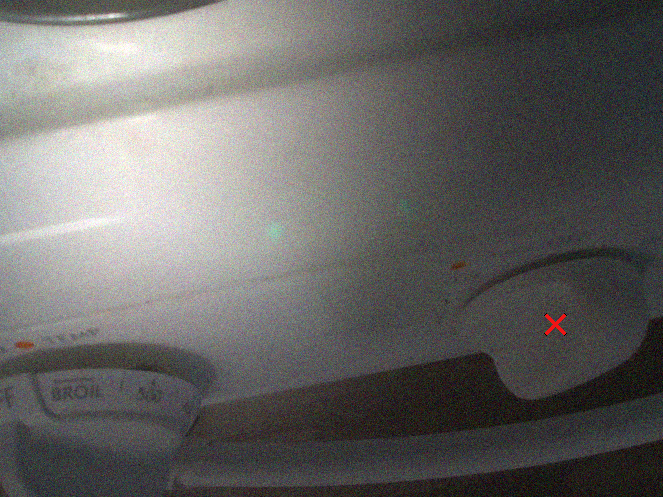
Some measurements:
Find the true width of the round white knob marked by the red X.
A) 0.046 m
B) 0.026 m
A
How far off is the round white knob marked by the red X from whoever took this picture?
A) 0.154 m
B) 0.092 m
A
